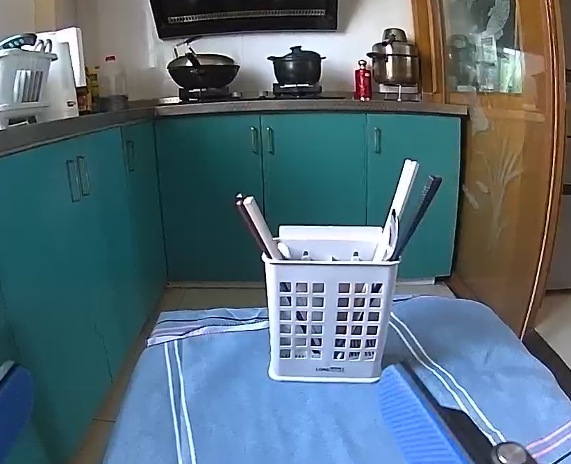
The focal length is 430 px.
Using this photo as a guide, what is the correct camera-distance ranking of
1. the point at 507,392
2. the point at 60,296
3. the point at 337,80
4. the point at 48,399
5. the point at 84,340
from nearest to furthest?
the point at 507,392, the point at 48,399, the point at 60,296, the point at 84,340, the point at 337,80

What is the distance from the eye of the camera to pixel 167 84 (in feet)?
6.594

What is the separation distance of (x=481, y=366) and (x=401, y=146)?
1300mm

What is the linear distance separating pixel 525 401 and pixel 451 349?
0.135m

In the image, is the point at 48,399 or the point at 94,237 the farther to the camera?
the point at 94,237

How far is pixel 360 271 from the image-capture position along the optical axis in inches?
17.10

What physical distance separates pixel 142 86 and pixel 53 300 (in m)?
1.522

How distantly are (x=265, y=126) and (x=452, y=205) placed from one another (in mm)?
865

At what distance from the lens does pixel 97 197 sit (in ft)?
3.419

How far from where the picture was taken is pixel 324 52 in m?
2.021

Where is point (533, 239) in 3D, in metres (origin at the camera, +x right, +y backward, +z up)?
(0.797, -1.192, -0.020)

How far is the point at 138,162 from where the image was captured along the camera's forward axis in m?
1.409

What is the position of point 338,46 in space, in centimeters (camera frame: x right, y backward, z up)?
(29.8, -201.7, 92.8)

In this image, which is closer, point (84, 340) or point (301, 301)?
point (301, 301)

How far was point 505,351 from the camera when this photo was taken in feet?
1.695

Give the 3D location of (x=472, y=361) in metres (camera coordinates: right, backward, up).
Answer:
(0.250, -0.504, -0.163)

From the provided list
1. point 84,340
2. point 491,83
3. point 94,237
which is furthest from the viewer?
point 491,83

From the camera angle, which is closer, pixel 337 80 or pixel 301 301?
pixel 301 301

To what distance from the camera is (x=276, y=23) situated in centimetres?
190.1

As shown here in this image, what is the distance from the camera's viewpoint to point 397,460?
36.3cm

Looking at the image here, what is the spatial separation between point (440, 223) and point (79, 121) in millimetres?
1463

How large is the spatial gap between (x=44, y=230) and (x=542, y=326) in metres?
1.746

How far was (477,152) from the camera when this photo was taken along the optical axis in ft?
5.205
